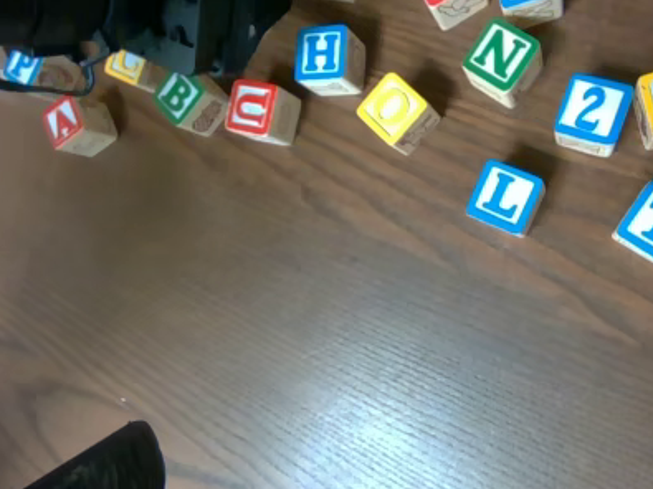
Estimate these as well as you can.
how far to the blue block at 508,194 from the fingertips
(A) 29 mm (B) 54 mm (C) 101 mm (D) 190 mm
(D) 190 mm
